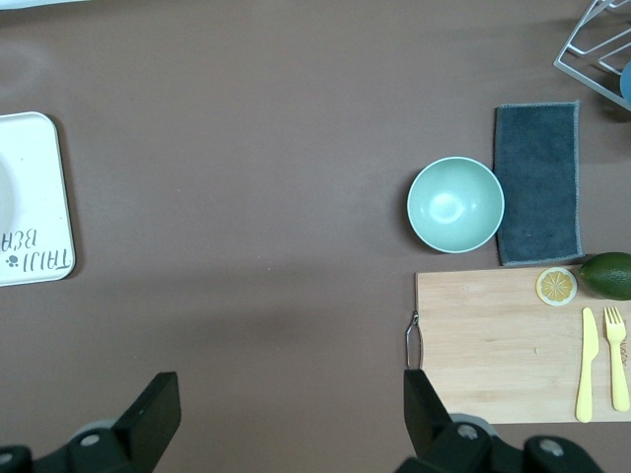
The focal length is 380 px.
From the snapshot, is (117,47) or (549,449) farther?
(117,47)

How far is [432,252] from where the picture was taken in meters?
0.582

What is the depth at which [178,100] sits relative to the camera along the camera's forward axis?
589 mm

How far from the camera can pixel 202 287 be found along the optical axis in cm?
59.9

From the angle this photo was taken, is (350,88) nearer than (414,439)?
No

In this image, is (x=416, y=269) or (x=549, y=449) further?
(x=416, y=269)

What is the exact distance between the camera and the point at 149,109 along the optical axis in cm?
59.1

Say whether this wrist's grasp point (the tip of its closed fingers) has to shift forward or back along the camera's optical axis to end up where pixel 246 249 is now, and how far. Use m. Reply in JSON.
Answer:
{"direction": "forward", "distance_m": 0.430}

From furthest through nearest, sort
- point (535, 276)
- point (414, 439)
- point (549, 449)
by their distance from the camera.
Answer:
point (535, 276) > point (414, 439) > point (549, 449)

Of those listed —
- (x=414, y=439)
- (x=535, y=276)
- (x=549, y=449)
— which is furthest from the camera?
(x=535, y=276)

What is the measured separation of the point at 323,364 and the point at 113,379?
34.0 centimetres

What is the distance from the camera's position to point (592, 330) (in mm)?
561

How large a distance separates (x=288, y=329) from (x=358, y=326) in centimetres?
10.9

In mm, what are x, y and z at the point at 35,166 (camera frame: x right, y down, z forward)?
(-449, -114, 599)

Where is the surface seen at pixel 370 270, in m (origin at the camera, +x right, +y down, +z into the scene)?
(0.080, 0.050, 0.588)

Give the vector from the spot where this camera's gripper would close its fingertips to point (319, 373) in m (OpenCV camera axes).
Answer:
(0.014, 0.154, 0.433)

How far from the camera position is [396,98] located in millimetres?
575

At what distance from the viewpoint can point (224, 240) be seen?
0.595m

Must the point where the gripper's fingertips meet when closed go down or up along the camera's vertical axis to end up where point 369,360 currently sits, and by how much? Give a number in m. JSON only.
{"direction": "down", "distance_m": 0.131}

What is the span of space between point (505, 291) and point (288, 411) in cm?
38.2

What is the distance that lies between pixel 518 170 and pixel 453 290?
0.668 feet

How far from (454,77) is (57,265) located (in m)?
0.684

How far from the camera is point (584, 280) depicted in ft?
1.744

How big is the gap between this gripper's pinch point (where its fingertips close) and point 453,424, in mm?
74

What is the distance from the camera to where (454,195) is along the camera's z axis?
564 mm

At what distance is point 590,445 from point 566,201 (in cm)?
37.4

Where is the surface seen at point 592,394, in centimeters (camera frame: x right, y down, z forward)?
(41.1, 23.5, 56.7)
